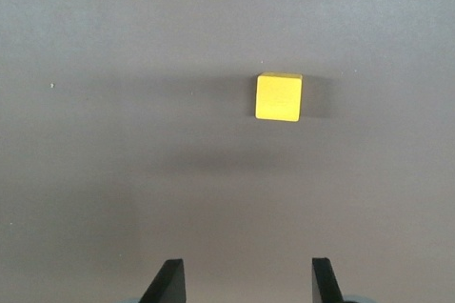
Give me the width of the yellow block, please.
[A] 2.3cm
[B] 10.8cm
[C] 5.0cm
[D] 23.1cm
C
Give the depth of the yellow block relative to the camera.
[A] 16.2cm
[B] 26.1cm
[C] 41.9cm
C
